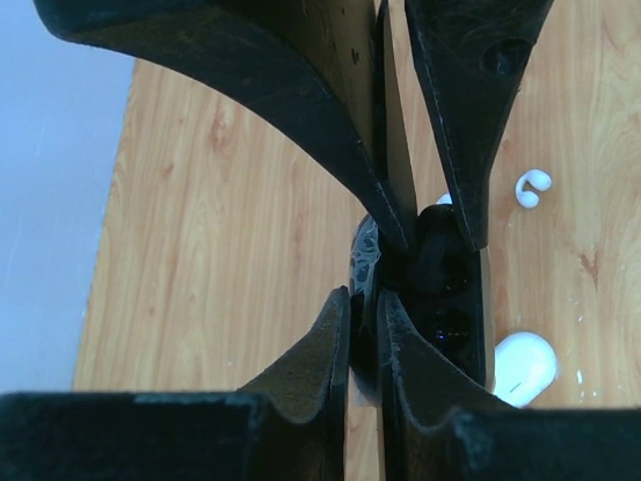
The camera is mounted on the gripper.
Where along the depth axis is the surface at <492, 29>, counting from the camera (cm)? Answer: Roughly 7.0 cm.
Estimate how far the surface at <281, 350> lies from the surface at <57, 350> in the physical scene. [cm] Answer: Roughly 26.0 cm.
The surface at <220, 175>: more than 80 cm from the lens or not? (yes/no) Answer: No.
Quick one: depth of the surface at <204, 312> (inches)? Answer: Roughly 19.1 in.
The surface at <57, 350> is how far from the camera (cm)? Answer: Roughly 54.0 cm.
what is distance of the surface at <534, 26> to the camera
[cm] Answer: Roughly 7.0 cm.
